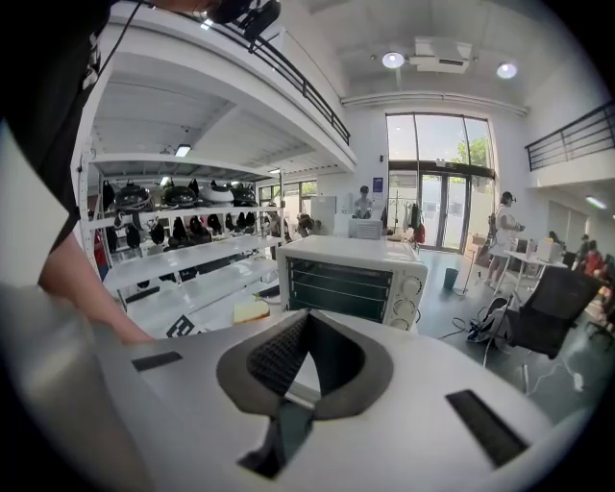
### So how far away from us is pixel (x=247, y=136) in this picture? Measure in meters.
2.48

### I'd like the distance from the camera to pixel (x=186, y=265). Measure in meters.
0.96

### Is pixel (x=373, y=198) nearer to the point the photo was taken from than pixel (x=234, y=209)?
No

